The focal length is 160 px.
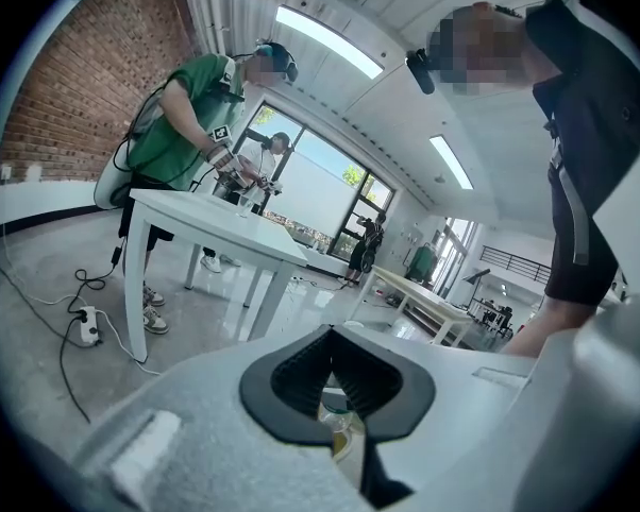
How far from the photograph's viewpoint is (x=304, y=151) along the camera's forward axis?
268.2 centimetres

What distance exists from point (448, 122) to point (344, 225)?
8.541 ft

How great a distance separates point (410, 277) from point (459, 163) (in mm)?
3220

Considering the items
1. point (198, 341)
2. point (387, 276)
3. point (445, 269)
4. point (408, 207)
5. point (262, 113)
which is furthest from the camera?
point (445, 269)

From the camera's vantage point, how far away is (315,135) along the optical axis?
2.621m

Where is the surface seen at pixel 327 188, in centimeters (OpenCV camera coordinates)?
(15.6, -137.1, 308.2)

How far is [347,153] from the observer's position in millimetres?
2908

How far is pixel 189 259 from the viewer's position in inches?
57.56

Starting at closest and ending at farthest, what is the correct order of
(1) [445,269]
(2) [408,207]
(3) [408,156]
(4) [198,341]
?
(4) [198,341]
(3) [408,156]
(2) [408,207]
(1) [445,269]

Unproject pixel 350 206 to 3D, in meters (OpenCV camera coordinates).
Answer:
(0.657, -1.078, 3.350)

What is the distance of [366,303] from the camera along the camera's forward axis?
270.7 cm

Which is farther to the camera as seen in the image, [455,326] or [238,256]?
[455,326]

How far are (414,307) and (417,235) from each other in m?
1.654

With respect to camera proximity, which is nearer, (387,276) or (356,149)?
(387,276)

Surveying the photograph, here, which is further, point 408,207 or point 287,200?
point 408,207

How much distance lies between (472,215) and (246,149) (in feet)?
14.358

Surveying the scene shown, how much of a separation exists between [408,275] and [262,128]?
4.847 meters

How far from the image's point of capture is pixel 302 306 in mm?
1739

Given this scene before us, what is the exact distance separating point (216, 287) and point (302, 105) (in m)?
2.972

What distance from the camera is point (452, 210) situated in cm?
313.3

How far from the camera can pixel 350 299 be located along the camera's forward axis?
2.594 meters

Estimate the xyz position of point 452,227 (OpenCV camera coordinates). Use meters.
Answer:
(4.306, -0.881, 4.249)

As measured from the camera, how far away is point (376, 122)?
2026 mm
